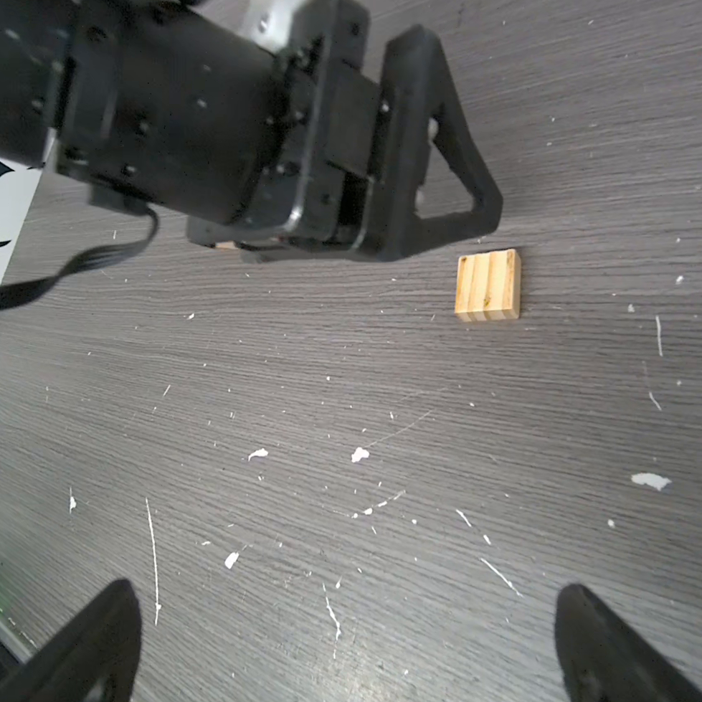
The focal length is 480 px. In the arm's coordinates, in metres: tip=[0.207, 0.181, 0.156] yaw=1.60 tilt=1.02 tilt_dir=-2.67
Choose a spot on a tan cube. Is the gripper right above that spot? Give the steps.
Tan cube: pixel (487, 272)
Spot straight below the gripper: (539, 575)
Error right in the image ≈ 0.001 m
Error up in the image ≈ 0.126 m
Image right, in the arm's axes = (cos(yaw), sin(yaw)) = (cos(1.60), sin(1.60)) = (-0.029, 1.000)
Image up, in the arm's axes = (-sin(yaw), cos(yaw)) = (-1.000, -0.029)
Move = error right · image right + error up · image up = 0.001 · (-0.029, 1.000) + 0.126 · (-1.000, -0.029) = (-0.126, -0.003) m
New position = tip + move = (0.207, 0.181) + (-0.126, -0.003) = (0.081, 0.178) m
Length of the move = √((-0.126)² + (-0.003)²) = 0.126 m
Lined up (within 0.02 m)? 0.126 ≥ 0.02, so no
